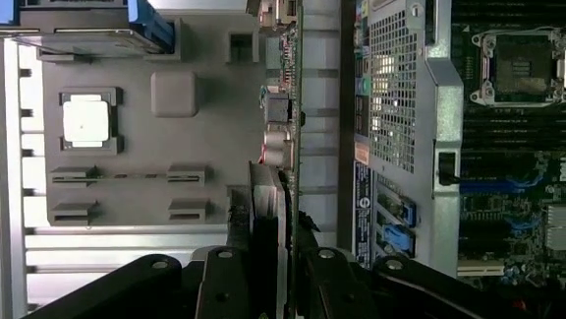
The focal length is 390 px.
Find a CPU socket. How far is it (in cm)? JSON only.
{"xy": [521, 60], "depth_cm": 37.7}
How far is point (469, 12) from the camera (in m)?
0.373
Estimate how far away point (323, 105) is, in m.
0.395
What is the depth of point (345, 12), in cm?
37.1
